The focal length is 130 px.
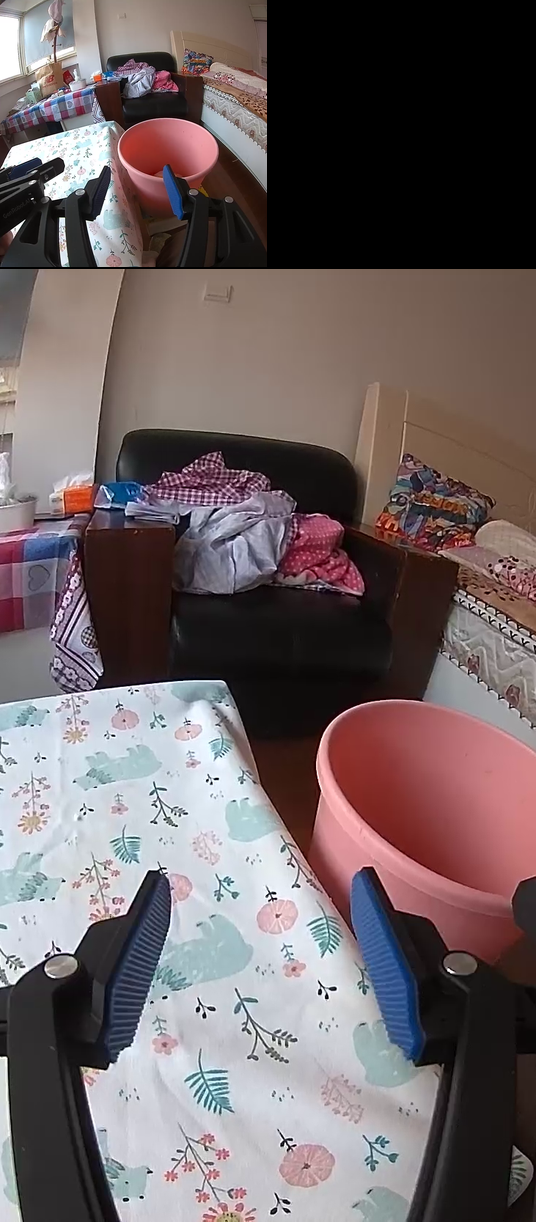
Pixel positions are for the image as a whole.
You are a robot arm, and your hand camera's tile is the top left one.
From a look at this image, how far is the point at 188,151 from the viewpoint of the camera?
13.33 inches

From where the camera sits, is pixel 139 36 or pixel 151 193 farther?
pixel 139 36

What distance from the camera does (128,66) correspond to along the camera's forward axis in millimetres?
1221

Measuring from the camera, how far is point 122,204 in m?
0.194

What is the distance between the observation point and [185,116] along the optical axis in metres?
1.057

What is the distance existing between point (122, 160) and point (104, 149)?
0.105 meters

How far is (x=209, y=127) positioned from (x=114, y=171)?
1060mm

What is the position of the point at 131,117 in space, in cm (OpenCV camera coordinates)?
(-1.4, -12.2, 98.4)

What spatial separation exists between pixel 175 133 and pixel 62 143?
1.195 ft

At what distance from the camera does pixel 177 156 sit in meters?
0.369

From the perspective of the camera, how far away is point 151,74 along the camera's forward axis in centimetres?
104.0

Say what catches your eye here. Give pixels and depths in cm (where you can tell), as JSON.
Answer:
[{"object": "pink bucket", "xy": [168, 152], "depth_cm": 37.5}, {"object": "bed", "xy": [259, 107]}]

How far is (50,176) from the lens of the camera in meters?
0.103

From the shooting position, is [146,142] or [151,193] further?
[146,142]

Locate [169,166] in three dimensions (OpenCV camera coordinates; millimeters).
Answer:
(33, 30, 112)

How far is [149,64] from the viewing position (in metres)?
1.256

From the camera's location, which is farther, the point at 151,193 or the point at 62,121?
the point at 62,121

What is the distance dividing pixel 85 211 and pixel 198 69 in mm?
1570
